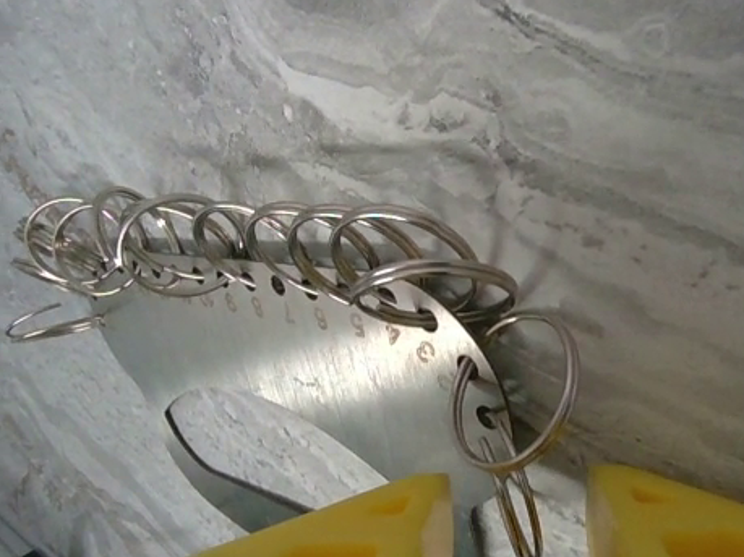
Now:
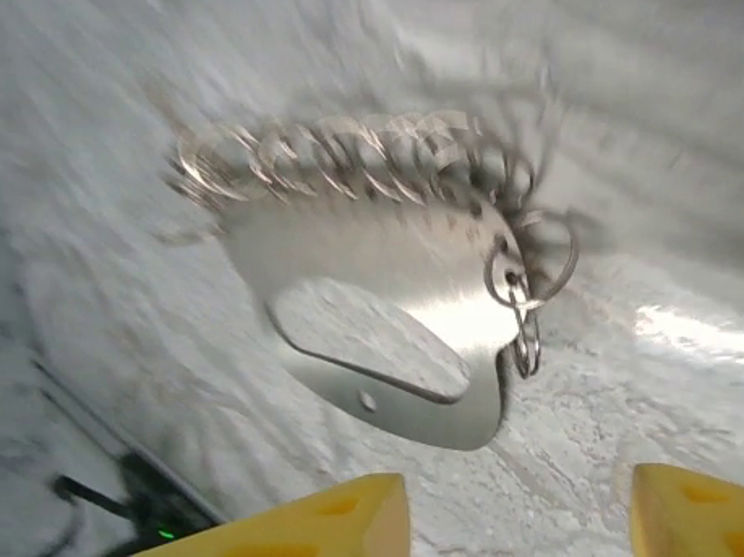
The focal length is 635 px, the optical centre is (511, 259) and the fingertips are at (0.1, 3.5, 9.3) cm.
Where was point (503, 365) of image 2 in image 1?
[478, 521]
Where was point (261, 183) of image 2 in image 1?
[135, 264]
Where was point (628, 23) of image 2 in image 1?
[615, 69]
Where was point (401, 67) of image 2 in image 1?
[290, 118]
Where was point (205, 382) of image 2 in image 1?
[100, 489]
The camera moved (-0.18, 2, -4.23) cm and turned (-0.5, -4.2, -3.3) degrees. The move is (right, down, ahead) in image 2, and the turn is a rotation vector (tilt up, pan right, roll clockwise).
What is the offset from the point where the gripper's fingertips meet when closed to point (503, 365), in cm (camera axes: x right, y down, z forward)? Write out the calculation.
Match in image 1: (478, 521)
Lens distortion: small
Corrected for the turn = (478, 521) rotated by (0.5, 4.2, 3.3) degrees = (510, 513)
Parallax in y = 513 − 365 = 148 px
Pixels from centre = 513 − 259 = 254 px
Depth = (focal length × move down − pixels from centre × move ahead) / parallax = (635 × 2 − 254 × (-4.23)) / 148 = (1270 − (-1074.42)) / 148 = 2344.42 / 148 = 15.8 cm
Right of the camera = (x − centre x) × depth / focal length = (503 − 511) × 15.8 / 635 = -0.2 cm
Down from the camera = (y − centre y) × depth / focal length = (365 − 259) × 15.8 / 635 = 2.6 cm
From the fingertips = (right, down, depth) − fingertips = (-0.2, 2.6, 15.8) − (0.1, 3.5, 9.3) = (-0.3, -0.9, 6.5) cm
Between the fingers? no
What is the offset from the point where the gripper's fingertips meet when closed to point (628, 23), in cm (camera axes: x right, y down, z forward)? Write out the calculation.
Match in image 1: (615, 69)
Lens distortion: small
Corrected for the turn = (615, 69) rotated by (0.5, 4.2, 3.3) degrees = (675, 68)
Parallax in x = 675 − 628 = 47 px
Pixels from centre = 675 − 511 = 164 px
Depth = (focal length × move right − pixels from centre × move ahead) / parallax = (635 × (-0.18) − 164 × (-4.23)) / 47 = (-114.3 − (-693.72)) / 47 = 579.42 / 47 = 12.3 cm
Right of the camera = (x − centre x) × depth / focal length = (628 − 511) × 12.3 / 635 = 2.3 cm
Down from the camera = (y − centre y) × depth / focal length = (23 − 259) × 12.3 / 635 = -4.6 cm
From the fingertips = (right, down, depth) − fingertips = (2.3, -4.6, 12.3) − (0.1, 3.5, 9.3) = (2.2, -8.1, 3.0) cm
Between the fingers? no
